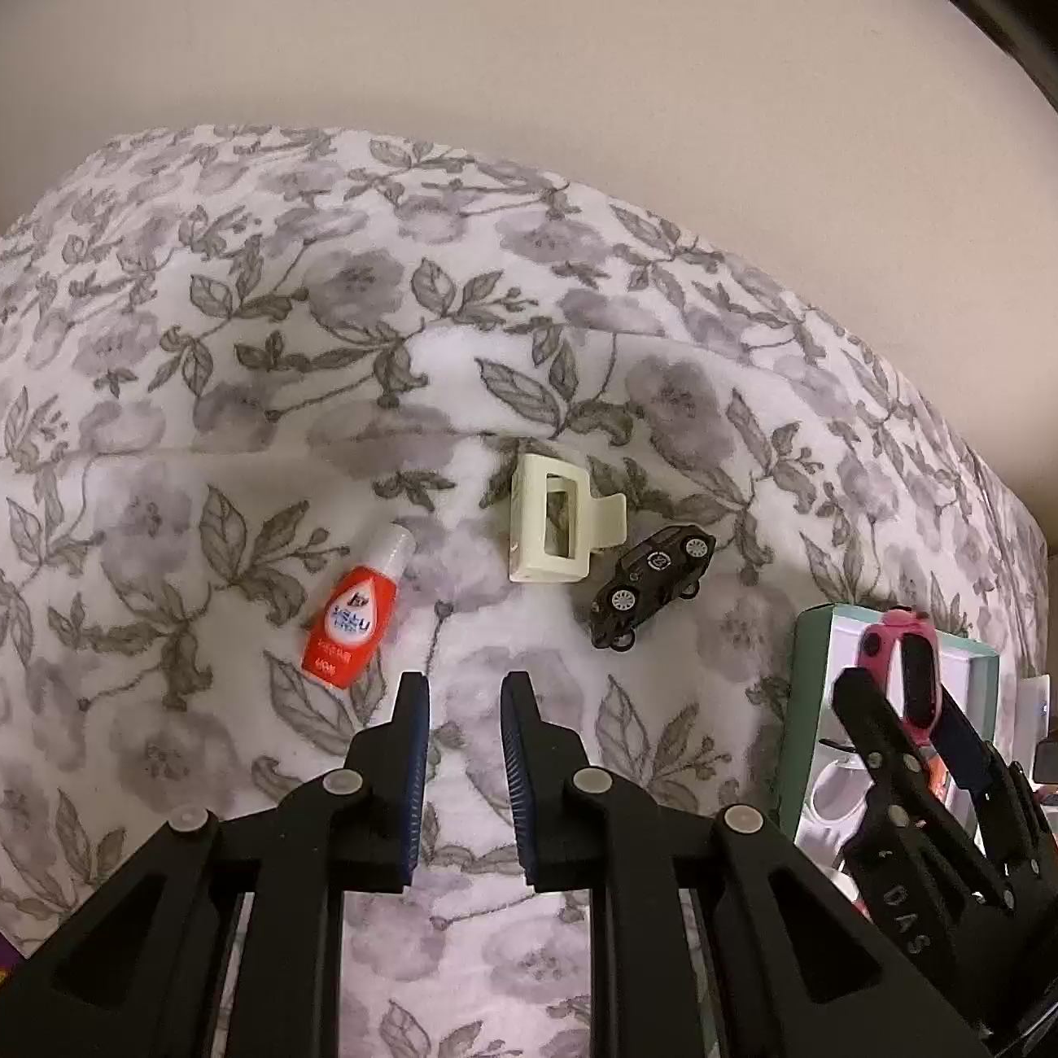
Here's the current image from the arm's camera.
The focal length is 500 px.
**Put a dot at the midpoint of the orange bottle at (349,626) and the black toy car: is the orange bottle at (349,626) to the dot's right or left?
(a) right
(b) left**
(b)

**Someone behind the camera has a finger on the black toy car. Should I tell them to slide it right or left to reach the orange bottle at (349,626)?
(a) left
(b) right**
(a)

